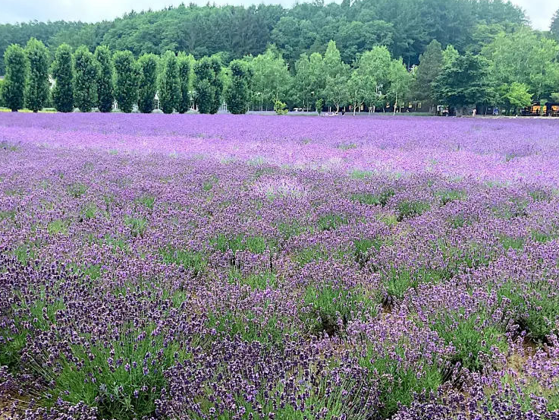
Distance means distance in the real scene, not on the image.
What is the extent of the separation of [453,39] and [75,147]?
79121mm

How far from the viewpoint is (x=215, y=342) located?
7.55 feet

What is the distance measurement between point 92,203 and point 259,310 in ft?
11.0

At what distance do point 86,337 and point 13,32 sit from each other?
9241cm

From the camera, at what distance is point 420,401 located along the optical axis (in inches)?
81.8

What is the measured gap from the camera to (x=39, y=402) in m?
2.10

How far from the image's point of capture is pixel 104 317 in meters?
2.35

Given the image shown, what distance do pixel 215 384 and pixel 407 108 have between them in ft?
195

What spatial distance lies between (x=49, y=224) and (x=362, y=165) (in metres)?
5.28

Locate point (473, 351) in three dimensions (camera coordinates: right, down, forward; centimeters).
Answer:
(104, 75, 248)

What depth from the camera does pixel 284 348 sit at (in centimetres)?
244

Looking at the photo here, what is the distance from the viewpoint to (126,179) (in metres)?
6.57

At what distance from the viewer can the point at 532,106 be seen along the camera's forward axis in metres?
56.5

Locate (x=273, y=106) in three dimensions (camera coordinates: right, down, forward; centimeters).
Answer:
(-73, -1251, 5659)

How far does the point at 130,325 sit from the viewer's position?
2.31 metres

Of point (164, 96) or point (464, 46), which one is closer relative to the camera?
point (164, 96)

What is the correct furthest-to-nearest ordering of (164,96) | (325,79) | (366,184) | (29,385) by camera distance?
(325,79), (164,96), (366,184), (29,385)

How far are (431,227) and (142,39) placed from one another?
74.5 m

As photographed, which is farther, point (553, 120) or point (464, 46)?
point (464, 46)

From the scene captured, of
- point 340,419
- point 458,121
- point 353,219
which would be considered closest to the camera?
point 340,419

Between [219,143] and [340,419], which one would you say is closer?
[340,419]

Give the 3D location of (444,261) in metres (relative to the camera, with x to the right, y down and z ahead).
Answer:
(1.27, 0.40, 3.57)

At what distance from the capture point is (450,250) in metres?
3.68
